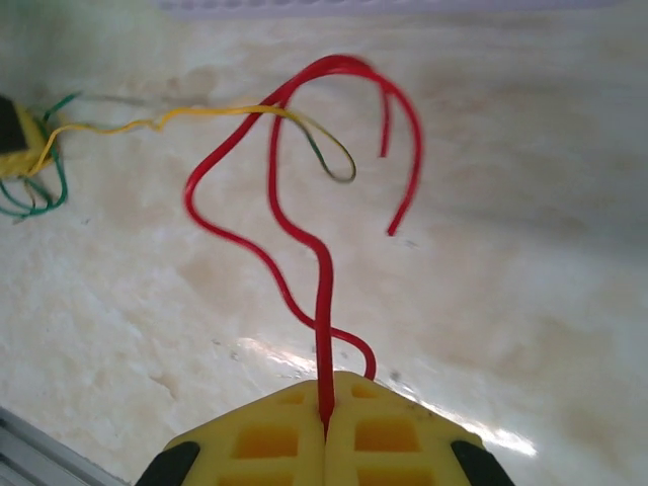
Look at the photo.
**What distance is pixel (551, 454) from the camera at (centimetres)?**
Roughly 18.0 cm.

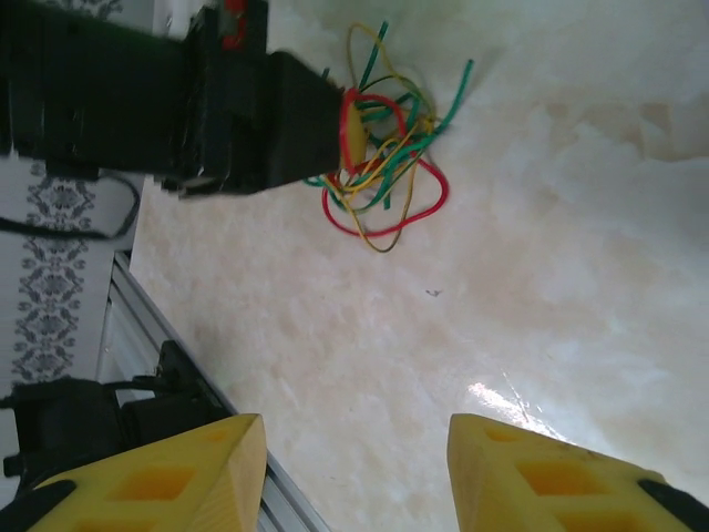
**What distance is pixel (472, 79) from the camera at (centimetres)?**
Roughly 21.5 cm.

